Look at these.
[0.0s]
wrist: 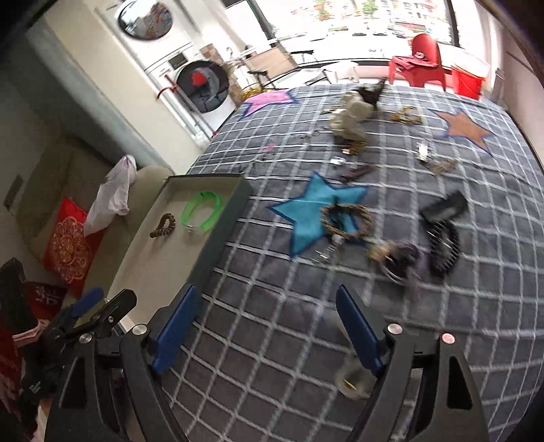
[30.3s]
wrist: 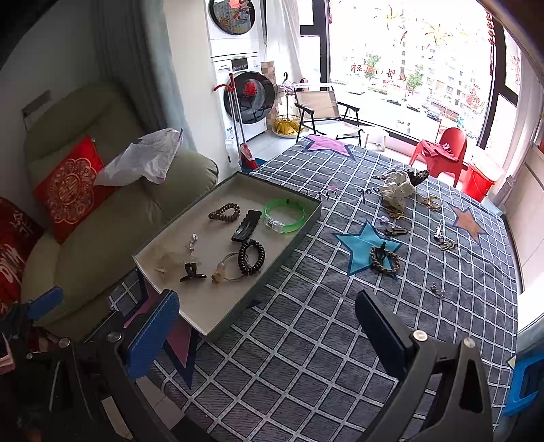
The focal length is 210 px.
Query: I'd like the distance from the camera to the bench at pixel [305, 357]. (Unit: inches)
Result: approx. 8.9 inches
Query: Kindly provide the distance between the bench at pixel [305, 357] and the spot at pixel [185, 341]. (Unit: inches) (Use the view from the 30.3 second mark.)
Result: approx. 6.4 inches
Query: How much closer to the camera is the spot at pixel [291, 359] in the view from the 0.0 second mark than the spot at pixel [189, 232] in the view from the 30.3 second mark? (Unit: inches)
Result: 7.8 inches
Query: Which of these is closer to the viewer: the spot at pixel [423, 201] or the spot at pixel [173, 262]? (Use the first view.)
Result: the spot at pixel [423, 201]
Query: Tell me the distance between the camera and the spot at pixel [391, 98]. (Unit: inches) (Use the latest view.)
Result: approx. 56.7 inches
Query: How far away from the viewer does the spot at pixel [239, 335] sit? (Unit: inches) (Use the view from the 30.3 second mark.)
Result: approx. 9.9 inches
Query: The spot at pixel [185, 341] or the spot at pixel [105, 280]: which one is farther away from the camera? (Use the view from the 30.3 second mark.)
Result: the spot at pixel [105, 280]
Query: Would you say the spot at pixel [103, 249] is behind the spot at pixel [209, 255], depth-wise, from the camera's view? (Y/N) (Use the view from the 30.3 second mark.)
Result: Y
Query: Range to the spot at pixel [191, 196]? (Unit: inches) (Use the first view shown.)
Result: approx. 14.7 inches
